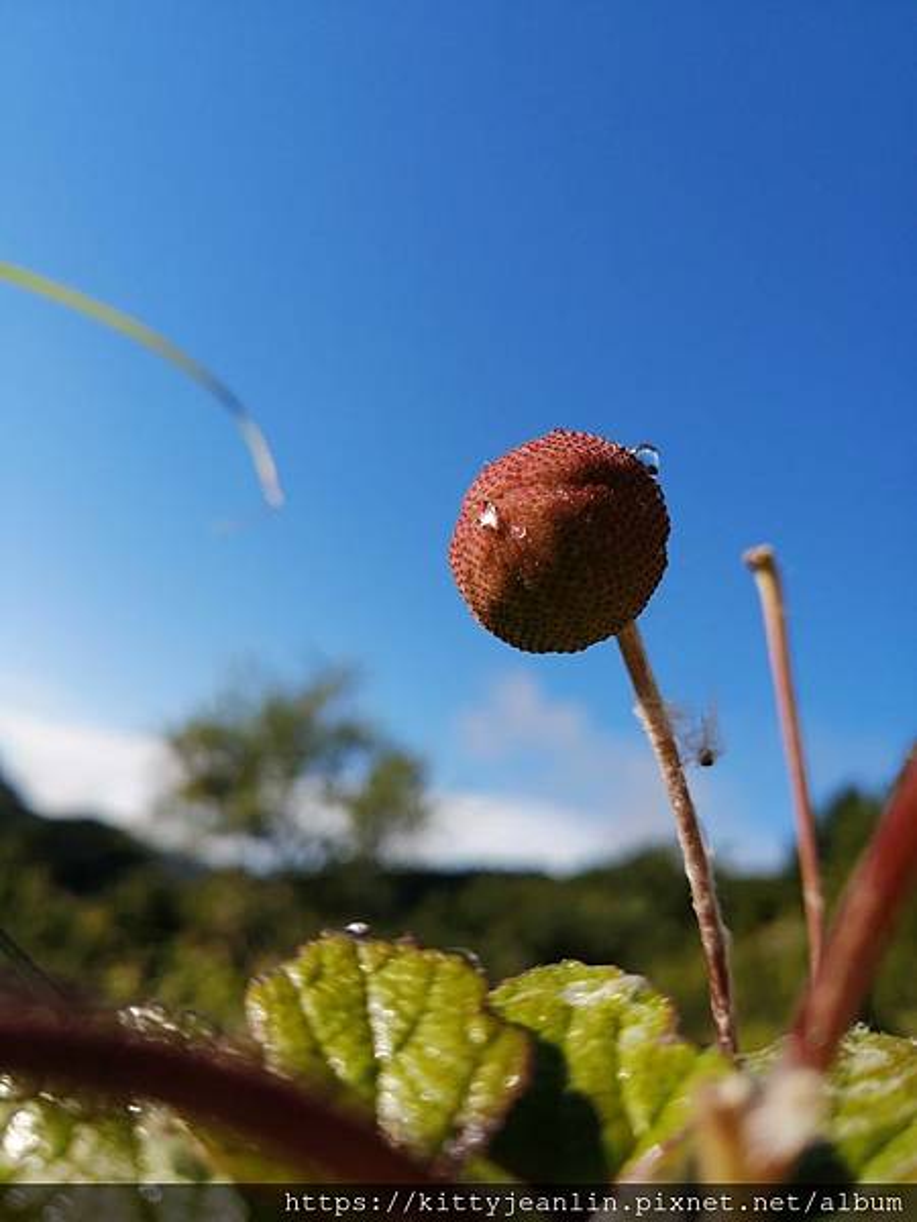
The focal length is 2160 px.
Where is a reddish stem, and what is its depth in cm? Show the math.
Position in the image: (789, 742)
Edge pixels: (765, 546), (814, 974)
Apparent size = √((814 − 765)² + (974 − 546)²) = 431 px
Actual size ≈ 2.0 cm
Distance = focal length × actual size / apparent size = 2160 × 2.0 / 431 = 10.0 cm
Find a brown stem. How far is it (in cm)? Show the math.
Position in the image: (687, 831)
Edge pixels: (630, 624), (732, 1051)
Apparent size = √((732 − 630)² + (1051 − 624)²) = 439 px
Actual size ≈ 2.0 cm
Distance = focal length × actual size / apparent size = 2160 × 2.0 / 439 = 9.8 cm
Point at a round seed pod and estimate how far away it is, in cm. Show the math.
Position in the image: (561, 542)
Edge pixels: (490, 630), (632, 453)
Apparent size = √((632 − 490)² + (630 − 453)²) = 227 px
Actual size ≈ 1.3 cm
Distance = focal length × actual size / apparent size = 2160 × 1.3 / 227 = 12.4 cm
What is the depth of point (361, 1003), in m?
0.098
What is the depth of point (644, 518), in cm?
12.4
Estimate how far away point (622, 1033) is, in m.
0.095
